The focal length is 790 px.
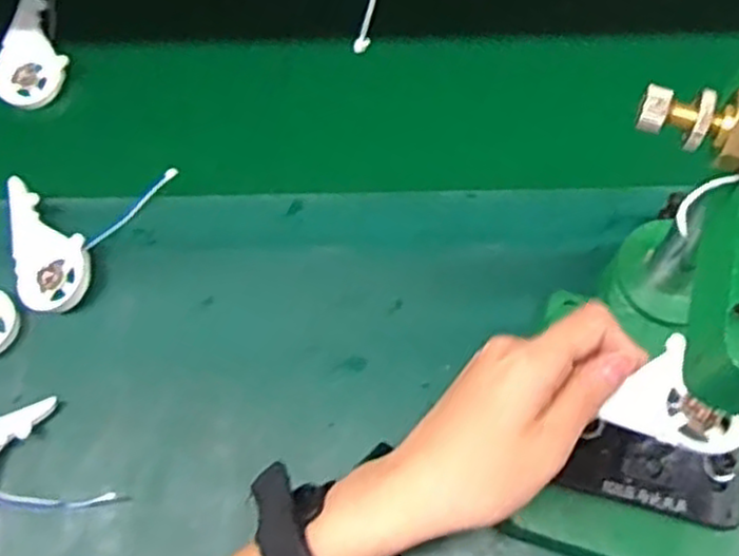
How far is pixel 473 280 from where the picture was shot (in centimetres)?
49.1

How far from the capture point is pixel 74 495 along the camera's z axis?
46.2 centimetres

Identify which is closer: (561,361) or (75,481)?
(561,361)

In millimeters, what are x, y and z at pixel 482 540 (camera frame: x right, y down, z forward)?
(63, 146, 447)

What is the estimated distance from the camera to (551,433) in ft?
1.031

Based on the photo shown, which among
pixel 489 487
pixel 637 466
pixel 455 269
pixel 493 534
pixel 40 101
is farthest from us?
pixel 40 101

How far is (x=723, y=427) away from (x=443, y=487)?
0.417 feet

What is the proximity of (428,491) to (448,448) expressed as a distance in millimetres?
18

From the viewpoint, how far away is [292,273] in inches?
20.23

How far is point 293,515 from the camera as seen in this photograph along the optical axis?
1.113 ft

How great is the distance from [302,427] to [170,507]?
86mm

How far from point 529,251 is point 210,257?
206 mm

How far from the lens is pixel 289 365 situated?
0.491 metres

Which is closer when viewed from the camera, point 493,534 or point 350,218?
point 493,534

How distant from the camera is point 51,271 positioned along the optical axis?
0.506 metres

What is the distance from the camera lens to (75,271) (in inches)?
19.77

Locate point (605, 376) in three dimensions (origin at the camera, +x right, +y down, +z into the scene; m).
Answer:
(0.098, 0.040, 0.326)

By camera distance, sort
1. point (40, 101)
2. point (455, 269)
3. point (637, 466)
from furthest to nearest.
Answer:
point (40, 101) → point (455, 269) → point (637, 466)

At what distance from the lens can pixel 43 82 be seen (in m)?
0.576

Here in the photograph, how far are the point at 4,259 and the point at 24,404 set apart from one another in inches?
3.74

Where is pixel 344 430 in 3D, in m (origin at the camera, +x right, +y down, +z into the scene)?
(-0.015, 0.090, 0.472)

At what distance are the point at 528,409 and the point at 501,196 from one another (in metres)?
0.228

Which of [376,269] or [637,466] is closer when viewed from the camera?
[637,466]
